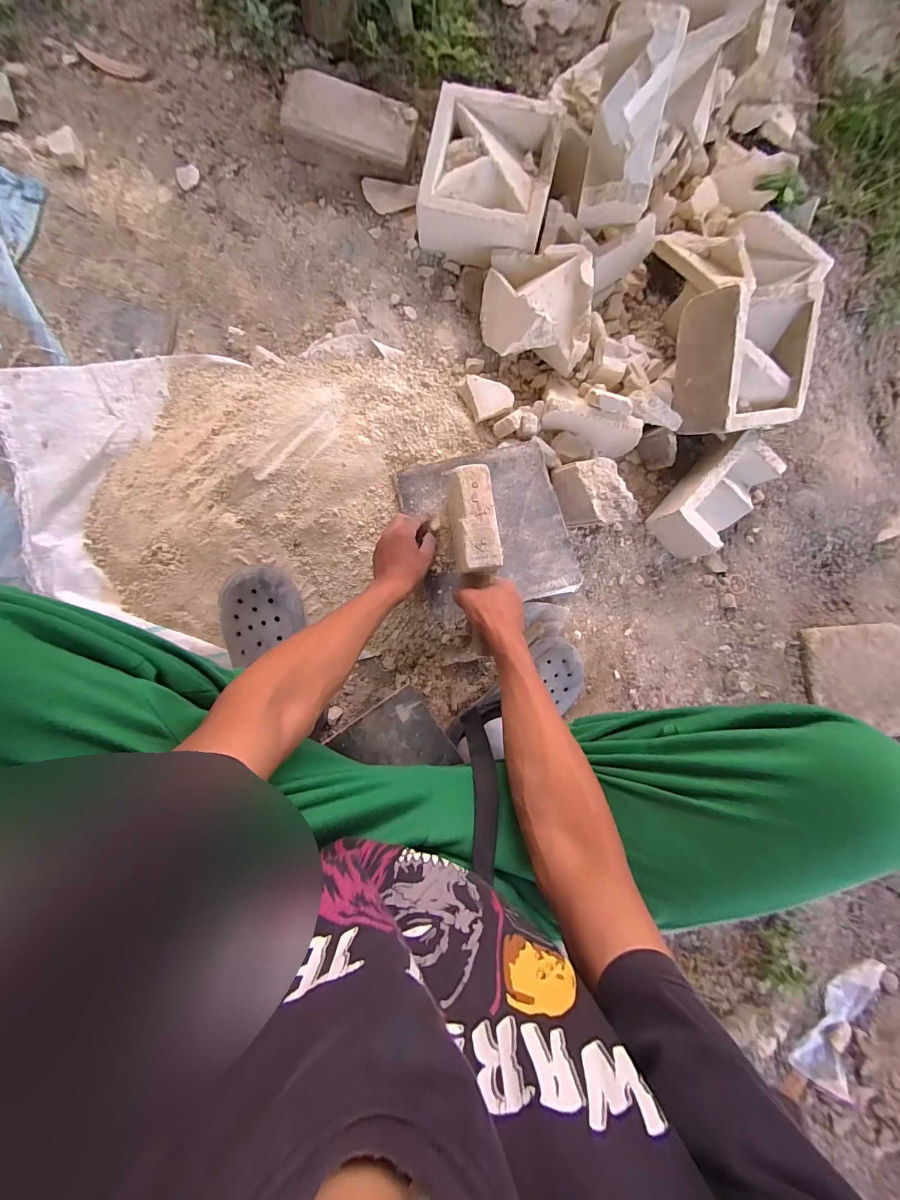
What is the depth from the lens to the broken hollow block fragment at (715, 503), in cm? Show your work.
Edge pixels: (764, 442), (668, 552)
Physical size across the view ≈ 25.9 cm
Apparent size = √((764 − 668)² + (552 − 442)²) = 146 px
Focal length ≈ 420 px
Depth = focal length × physical size ÷ apparent size = 420 × 25.9 ÷ 146 = 74.5 cm
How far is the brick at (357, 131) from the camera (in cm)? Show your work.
Edge pixels: (280, 108), (414, 145)
Physical size across the view ≈ 23.6 cm
Apparent size = √((414 − 280)² + (145 − 108)²) = 139 px
Depth = focal length × physical size ÷ apparent size = 420 × 23.6 ÷ 139 = 71.3 cm
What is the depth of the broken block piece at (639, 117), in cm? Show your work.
Edge pixels: (654, 4), (604, 228)
Physical size across the view ≈ 34.8 cm
Apparent size = √((654 − 604)² + (228 − 4)²) = 230 px
Depth = focal length × physical size ÷ apparent size = 420 × 34.8 ÷ 230 = 63.5 cm
